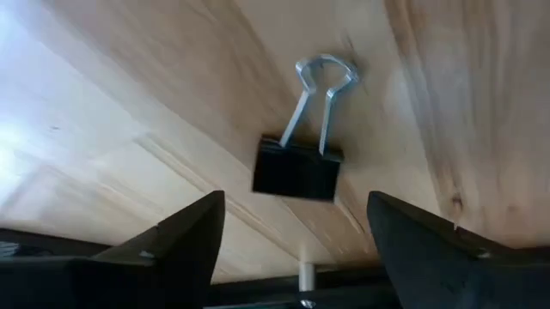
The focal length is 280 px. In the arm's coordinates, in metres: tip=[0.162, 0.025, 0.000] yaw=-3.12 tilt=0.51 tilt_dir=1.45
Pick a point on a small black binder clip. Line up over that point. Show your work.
Small black binder clip: pixel (296, 175)
Where the gripper would land: (303, 174)
Offset right in the image ≈ -0.003 m
Offset up in the image ≈ -0.001 m
Image right, in the arm's axes = (cos(yaw), sin(yaw)) = (cos(-3.12), sin(-3.12)) = (-1.000, -0.022)
Image up, in the arm's axes = (-sin(yaw), cos(yaw)) = (0.022, -1.000)
Move = offset right · image right + offset up · image up = -0.003 · (-1.000, -0.022) + (-0.001) · (0.022, -1.000) = (0.003, 0.001) m
Goal = tip + move = (0.162, 0.025) + (0.003, 0.001) = (0.165, 0.026) m
Distance to move = √(0.003² + 0.001²) = 0.003 m
Lined up to begin with (within 0.02 m)? 0.003 < 0.02, so yes
